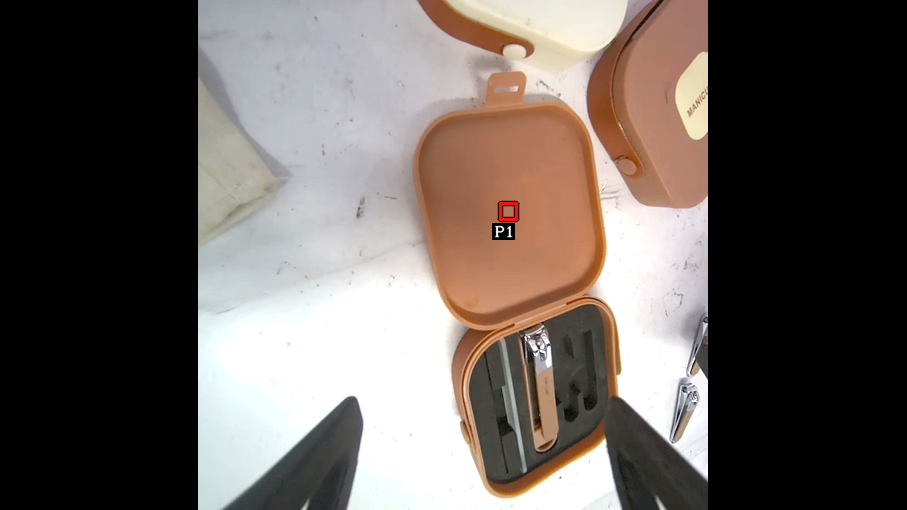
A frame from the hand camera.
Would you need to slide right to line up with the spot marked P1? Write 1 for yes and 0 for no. 1
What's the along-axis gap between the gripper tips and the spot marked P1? 0.092 metres
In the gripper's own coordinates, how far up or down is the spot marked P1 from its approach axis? up: 0.034 metres
